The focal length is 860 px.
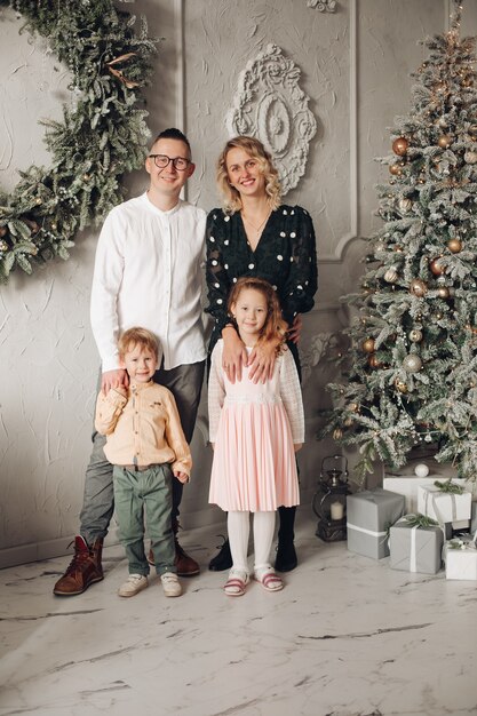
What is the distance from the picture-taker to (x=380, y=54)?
426 centimetres

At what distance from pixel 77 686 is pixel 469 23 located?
3906 millimetres

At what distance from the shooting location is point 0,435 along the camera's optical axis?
3273 mm

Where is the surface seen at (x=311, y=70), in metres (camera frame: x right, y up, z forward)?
(0.34, 1.35, 4.02)

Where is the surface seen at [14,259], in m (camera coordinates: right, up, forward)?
(-0.81, 0.36, 3.11)

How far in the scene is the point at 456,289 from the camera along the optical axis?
3320 mm

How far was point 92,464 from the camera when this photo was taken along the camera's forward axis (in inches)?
124

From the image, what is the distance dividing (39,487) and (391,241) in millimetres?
1730

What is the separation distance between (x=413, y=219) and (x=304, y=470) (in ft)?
4.48

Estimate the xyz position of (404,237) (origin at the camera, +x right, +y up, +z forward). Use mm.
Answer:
(653, 475, 3379)

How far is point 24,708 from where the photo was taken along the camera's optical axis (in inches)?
88.2

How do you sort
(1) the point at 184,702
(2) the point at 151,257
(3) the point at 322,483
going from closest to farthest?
(1) the point at 184,702, (2) the point at 151,257, (3) the point at 322,483

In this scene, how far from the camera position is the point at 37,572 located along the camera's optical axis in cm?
327

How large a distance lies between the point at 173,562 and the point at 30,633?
0.58m

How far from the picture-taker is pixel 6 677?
241 cm

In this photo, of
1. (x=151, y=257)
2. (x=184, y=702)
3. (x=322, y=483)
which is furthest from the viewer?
(x=322, y=483)

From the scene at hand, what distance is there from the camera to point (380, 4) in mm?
4230

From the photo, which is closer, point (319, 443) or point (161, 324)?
point (161, 324)

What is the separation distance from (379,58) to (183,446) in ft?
7.72

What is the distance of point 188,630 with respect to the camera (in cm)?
270

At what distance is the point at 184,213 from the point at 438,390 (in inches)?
47.8

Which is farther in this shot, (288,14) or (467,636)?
(288,14)
